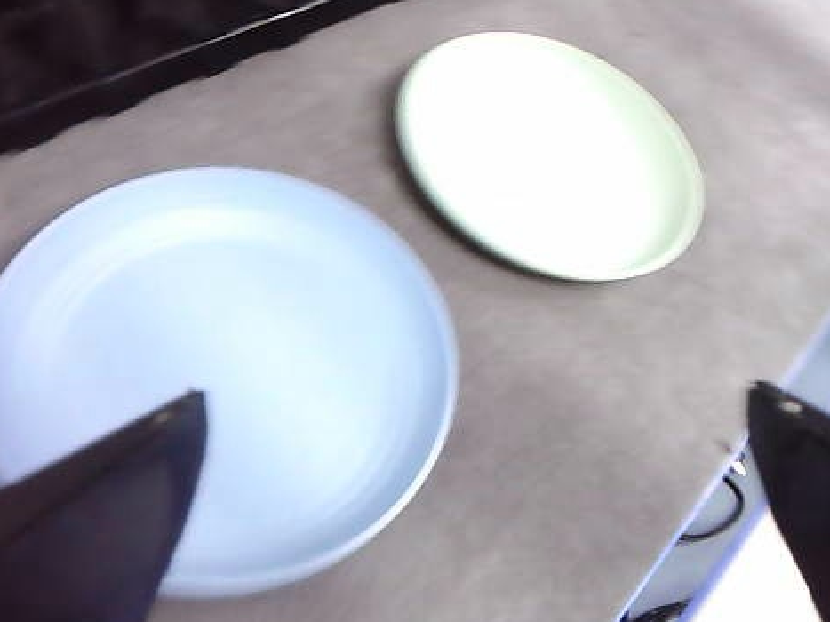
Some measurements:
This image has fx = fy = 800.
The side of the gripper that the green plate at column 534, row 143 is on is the right.
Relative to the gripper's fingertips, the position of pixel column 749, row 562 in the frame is lower.
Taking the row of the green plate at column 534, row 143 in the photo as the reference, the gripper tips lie below it.
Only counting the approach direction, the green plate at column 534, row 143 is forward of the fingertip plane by 40.7 centimetres.
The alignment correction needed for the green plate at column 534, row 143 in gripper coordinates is 3.6 centimetres to the right and 4.8 centimetres down.
